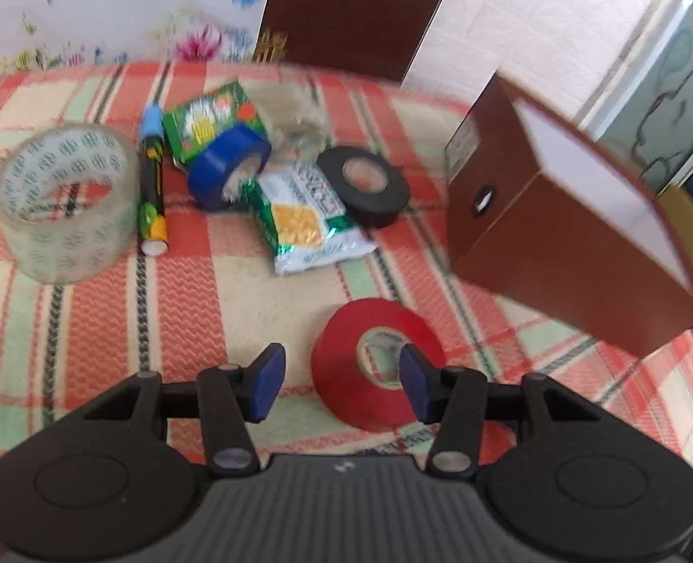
**Question:** Which of these is closer to the viewer: the red tape roll at <378, 363> or pixel <573, 32>?
**Answer:** the red tape roll at <378, 363>

**Question:** Which of these is closer to the viewer: pixel <232, 446> or pixel <254, 405>?
**Answer:** pixel <232, 446>

**Question:** Which of these is closer to the viewer: pixel <240, 400> or pixel <502, 127>?
**Answer:** pixel <240, 400>

**Question:** Which of these is closer to the viewer: pixel <180, 83> or pixel <248, 36>?
**Answer:** pixel <180, 83>

